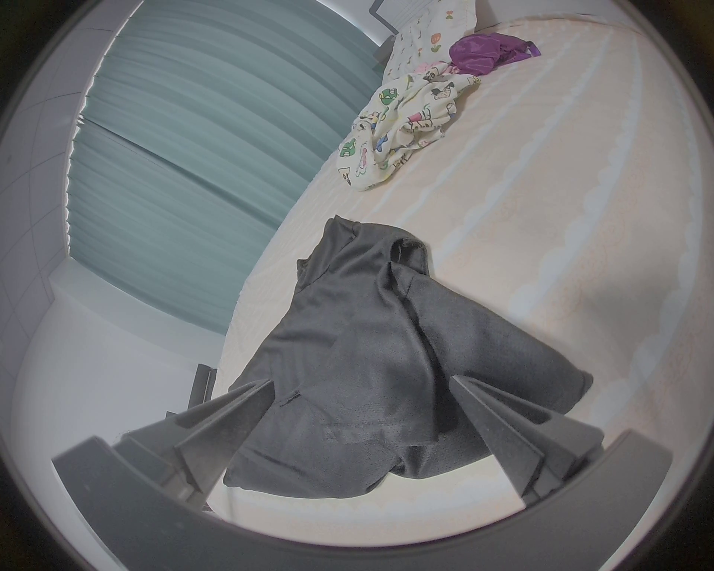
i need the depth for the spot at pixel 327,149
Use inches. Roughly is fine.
49 in.
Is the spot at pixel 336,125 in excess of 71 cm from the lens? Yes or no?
Yes.
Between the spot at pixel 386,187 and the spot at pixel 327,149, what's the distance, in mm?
1314 mm.
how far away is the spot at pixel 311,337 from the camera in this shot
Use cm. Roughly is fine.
25 cm.
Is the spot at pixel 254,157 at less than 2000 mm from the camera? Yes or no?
Yes.
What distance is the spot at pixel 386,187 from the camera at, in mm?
279 mm.
